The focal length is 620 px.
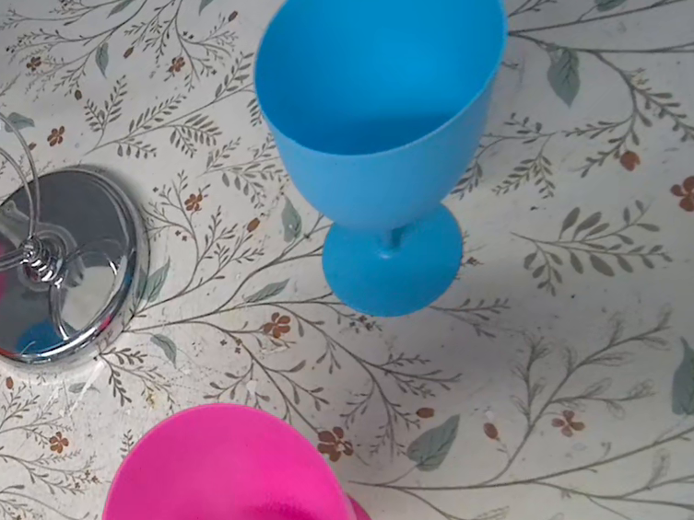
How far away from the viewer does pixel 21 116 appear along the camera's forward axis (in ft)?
1.602

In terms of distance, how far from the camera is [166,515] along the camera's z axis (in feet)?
0.741

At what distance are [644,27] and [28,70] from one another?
0.423m

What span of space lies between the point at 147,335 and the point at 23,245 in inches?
4.13

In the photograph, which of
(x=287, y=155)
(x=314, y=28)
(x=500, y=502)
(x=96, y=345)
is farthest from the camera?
(x=96, y=345)

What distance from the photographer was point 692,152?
1.329 feet

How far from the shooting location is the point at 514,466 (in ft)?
1.145

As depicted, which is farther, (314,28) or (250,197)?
(250,197)

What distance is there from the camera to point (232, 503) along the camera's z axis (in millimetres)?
263

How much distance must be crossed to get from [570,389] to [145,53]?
0.363m

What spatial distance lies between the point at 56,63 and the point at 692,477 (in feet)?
1.607

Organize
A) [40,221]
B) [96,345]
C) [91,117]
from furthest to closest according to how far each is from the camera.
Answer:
[91,117] → [40,221] → [96,345]

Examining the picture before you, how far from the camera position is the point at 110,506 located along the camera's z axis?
197 mm

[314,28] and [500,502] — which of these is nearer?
[314,28]

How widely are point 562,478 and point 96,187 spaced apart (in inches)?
12.88

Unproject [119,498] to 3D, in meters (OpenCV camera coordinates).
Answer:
(-0.078, 0.078, 0.201)

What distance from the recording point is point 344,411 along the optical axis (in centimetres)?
36.7

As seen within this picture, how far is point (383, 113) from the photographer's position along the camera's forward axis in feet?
1.064

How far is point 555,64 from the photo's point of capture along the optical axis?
0.437 m

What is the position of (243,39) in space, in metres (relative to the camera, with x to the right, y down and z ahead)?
(-0.079, -0.150, 0.481)

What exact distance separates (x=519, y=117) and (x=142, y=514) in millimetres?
311

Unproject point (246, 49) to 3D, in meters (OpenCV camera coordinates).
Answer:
(-0.076, -0.142, 0.477)

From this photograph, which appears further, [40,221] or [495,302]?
[40,221]
